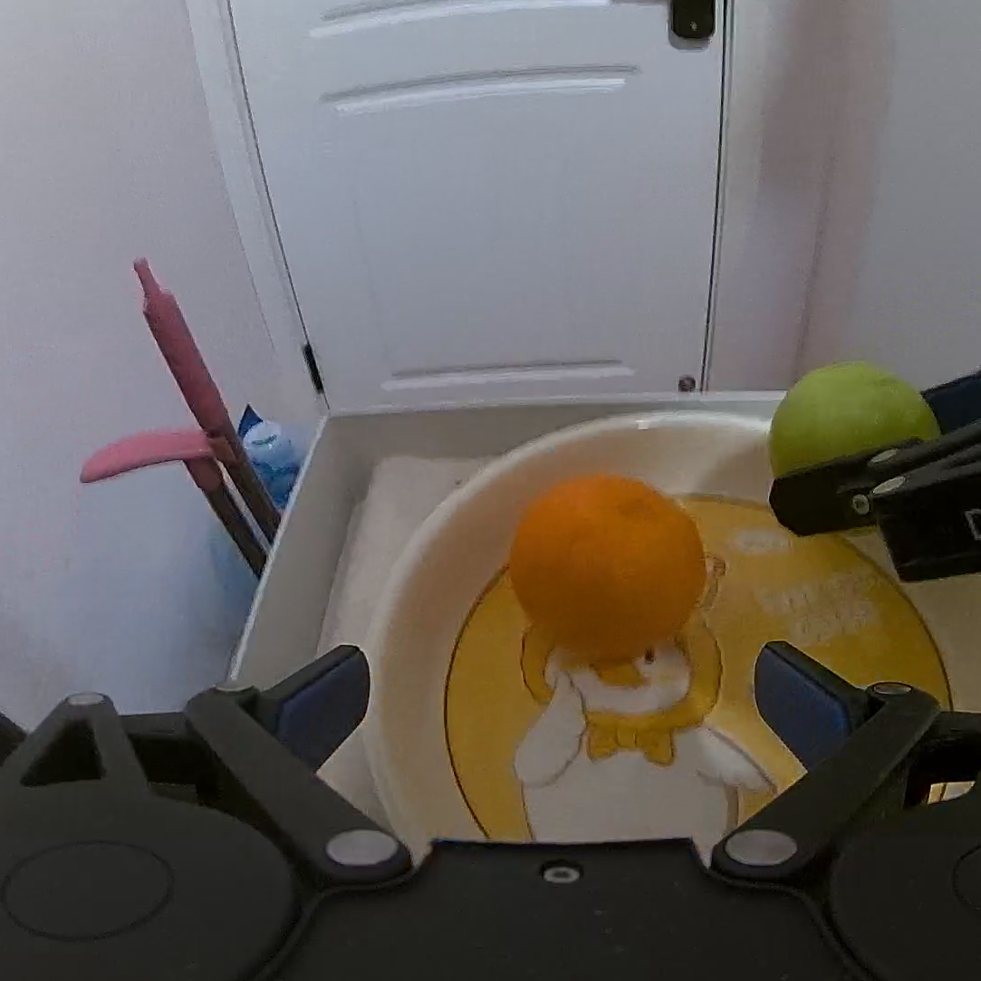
Picture this frame reflected across its vertical center line. On which side of the orange at column 608, row 570, left or right, does the apple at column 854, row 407 land? -> left
Pushing the apple over toward the orange at column 608, row 570: right or left, camera view? -> left
If you spun the picture half a turn, which of the apple or the orange at column 608, row 570 would sit higher in the frame? -> the orange
